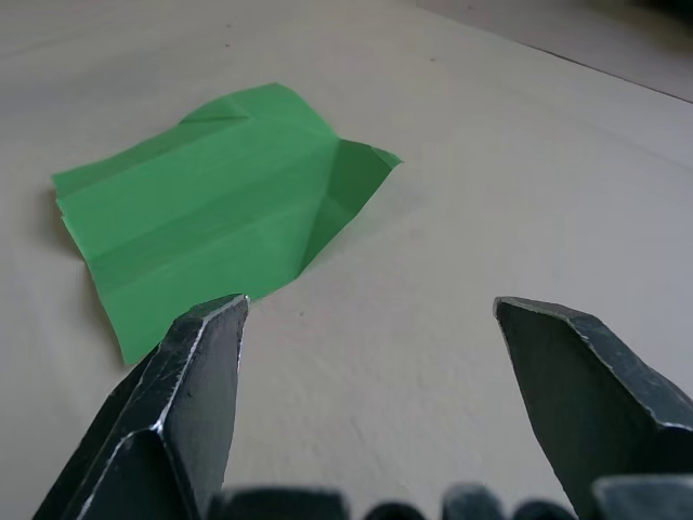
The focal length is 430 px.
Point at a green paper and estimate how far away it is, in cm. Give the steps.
Position in the image: (220, 206)
Edge pixels: (90, 271), (359, 143)
Size in pixels = sqrt((359 - 90)^2 + (271 - 143)^2) = 298 px
Real size ≈ 15.2 cm
Depth = focal length * real size / size in pixels = 430 * 15.2 / 298 = 21.9 cm
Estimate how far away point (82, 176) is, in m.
0.232
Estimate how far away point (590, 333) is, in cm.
7.1
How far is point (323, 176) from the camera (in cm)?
23.3
